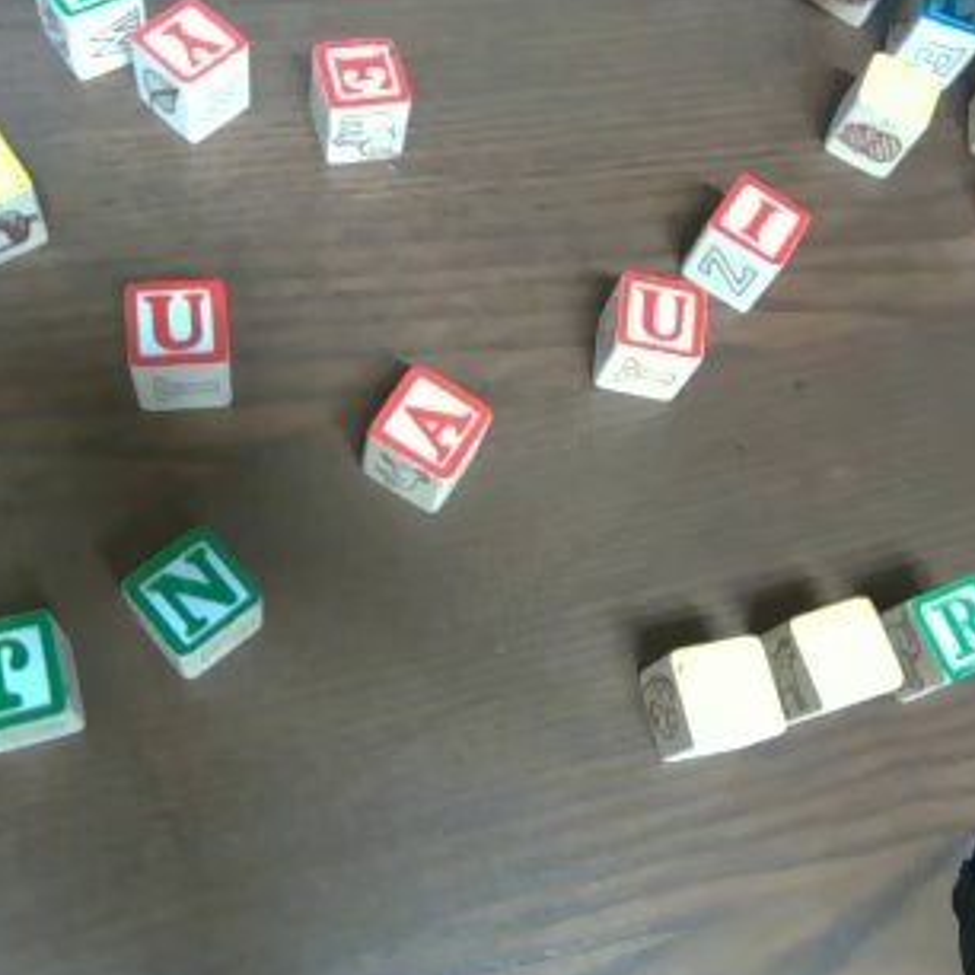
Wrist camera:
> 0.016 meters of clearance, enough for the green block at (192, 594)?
no
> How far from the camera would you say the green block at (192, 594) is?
~28.9 centimeters
